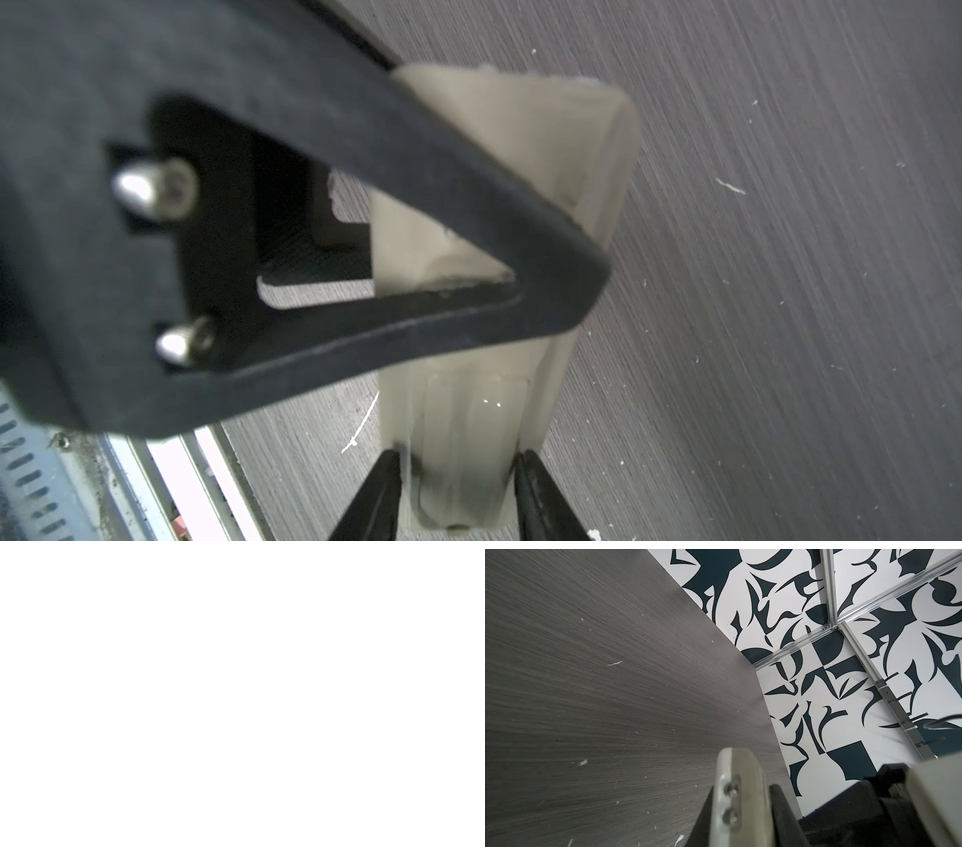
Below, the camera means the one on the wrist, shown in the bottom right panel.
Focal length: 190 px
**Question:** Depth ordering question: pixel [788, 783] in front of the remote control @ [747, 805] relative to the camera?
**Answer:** no

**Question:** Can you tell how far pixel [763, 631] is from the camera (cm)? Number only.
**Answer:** 79.2

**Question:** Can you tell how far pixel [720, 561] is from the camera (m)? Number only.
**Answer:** 0.524

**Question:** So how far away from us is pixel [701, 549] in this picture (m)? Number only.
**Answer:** 0.491

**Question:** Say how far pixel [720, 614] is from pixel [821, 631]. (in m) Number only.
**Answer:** 0.491

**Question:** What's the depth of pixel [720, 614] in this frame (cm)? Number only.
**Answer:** 67.2

